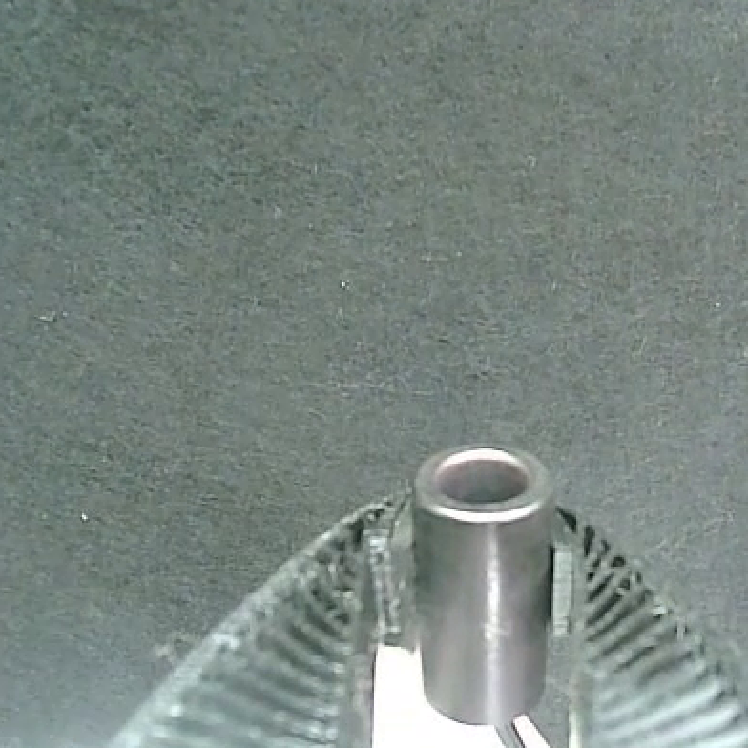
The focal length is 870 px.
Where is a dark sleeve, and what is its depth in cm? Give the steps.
Pixel: (483, 575)
Endpoints: (484, 447), (484, 724)
Apparent span = 724 − 447 = 277 px
Physical span ≈ 4.1 cm
Depth = focal length × physical span / apparent span = 870 × 4.1 / 277 = 12.9 cm
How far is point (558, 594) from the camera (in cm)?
12.4
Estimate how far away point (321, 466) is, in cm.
23.2
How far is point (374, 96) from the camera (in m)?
0.215
